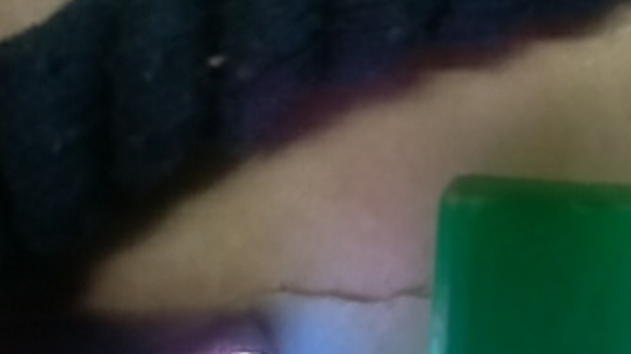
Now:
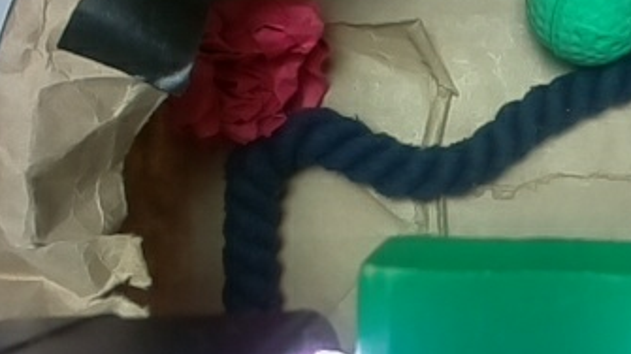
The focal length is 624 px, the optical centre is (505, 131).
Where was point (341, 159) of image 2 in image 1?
out of view
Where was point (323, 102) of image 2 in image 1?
out of view
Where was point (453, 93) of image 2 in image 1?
out of view
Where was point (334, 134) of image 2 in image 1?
out of view
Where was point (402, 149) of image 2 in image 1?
out of view
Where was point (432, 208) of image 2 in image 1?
out of view
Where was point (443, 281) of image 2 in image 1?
moved
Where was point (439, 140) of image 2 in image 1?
out of view
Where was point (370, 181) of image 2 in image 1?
out of view
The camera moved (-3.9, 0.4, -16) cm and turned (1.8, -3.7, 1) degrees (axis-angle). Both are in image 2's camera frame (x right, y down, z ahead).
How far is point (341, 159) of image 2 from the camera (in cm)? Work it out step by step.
Same point in image 1: out of view, so can't triangulate
Depth ≈ 20.1 cm
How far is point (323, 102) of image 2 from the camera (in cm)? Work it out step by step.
Same point in image 1: out of view, so can't triangulate
Depth ≈ 21.8 cm
